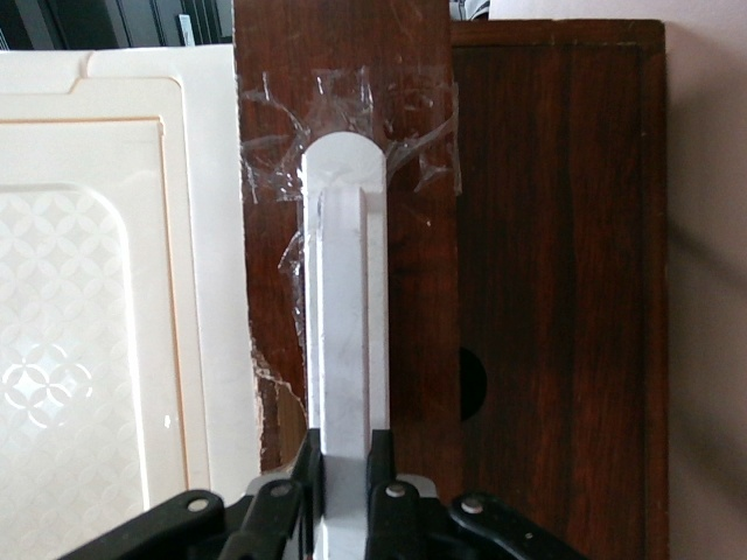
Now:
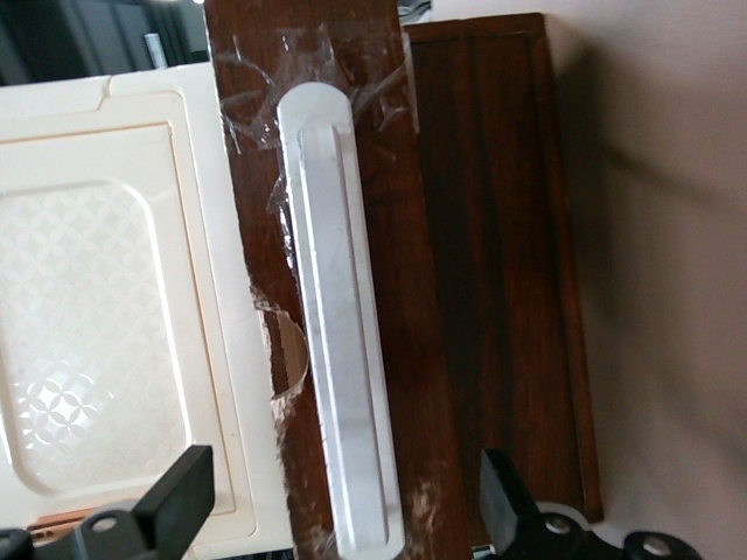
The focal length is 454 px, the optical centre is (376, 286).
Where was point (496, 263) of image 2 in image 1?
[566, 341]
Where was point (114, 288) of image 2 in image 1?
[71, 324]
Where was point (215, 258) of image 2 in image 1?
[203, 298]
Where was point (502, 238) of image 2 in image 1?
[577, 310]
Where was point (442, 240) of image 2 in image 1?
[500, 306]
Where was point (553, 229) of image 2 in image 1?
[645, 305]
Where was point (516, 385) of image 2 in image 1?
[574, 500]
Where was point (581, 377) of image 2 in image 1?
[660, 498]
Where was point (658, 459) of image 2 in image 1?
out of view
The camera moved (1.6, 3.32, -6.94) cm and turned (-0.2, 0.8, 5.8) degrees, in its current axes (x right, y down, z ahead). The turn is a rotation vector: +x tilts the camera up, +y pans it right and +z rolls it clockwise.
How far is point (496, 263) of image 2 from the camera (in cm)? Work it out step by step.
Match in image 1: (566, 341)
Lens distortion: small
With the camera's turn undone = (566, 341) rotated by (0.2, -0.8, -5.8) degrees = (563, 320)
Disparity in x = 563 - 496 = 67 px
Pixels from centre = 563 - 376 = 187 px
Depth = (focal length * move right - pixels from centre * move ahead) / disparity = (454 * 1.6 - 187 * (-6.94)) / 67 = (726.4 - (-1297.78)) / 67 = 2024.18 / 67 = 30.2 cm
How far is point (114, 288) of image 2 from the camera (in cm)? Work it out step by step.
Match in image 1: (71, 324)
Lens distortion: small
With the camera's turn undone = (71, 324) rotated by (0.2, -0.8, -5.8) degrees = (67, 354)
Disparity in y = 354 - 288 = 66 px
Pixels from centre = 354 - 286 = 68 px
Depth = (focal length * move down - pixels from centre * move ahead) / disparity = (454 * 3.32 - 68 * (-6.94)) / 66 = (1507.28 - (-471.92)) / 66 = 1979.2 / 66 = 30.0 cm
